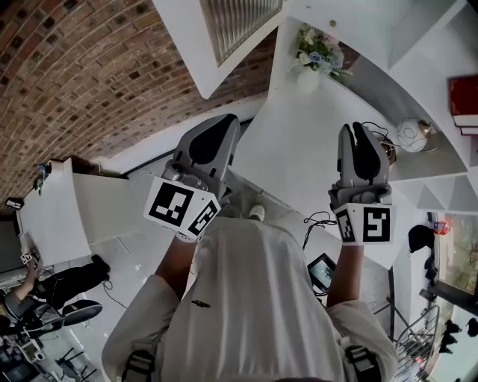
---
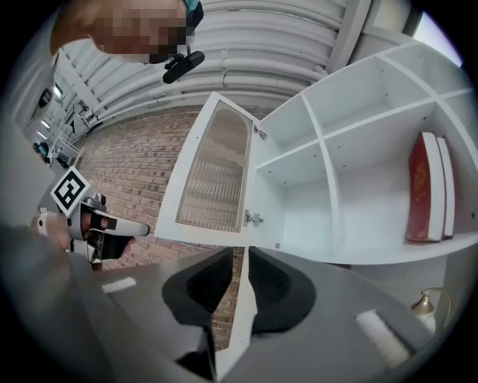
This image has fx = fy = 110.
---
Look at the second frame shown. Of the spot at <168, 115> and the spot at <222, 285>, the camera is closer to the spot at <222, 285>.
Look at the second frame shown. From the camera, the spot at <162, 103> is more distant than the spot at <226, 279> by 96.2 centimetres.
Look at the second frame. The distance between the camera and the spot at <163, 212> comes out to 26.1 centimetres.
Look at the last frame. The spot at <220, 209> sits 35.7 centimetres from the camera.
